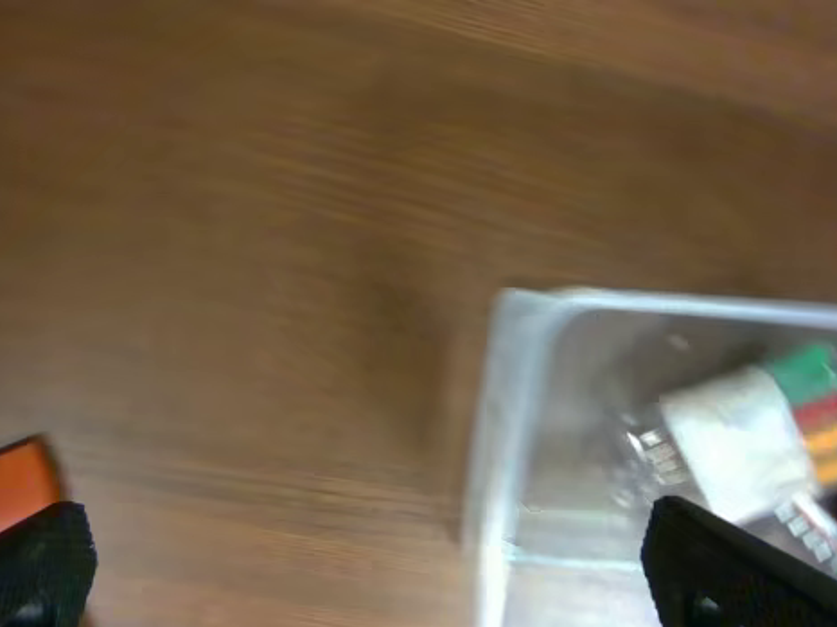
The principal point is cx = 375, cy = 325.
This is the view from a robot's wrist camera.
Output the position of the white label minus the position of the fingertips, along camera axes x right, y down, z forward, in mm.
175, 13, 189
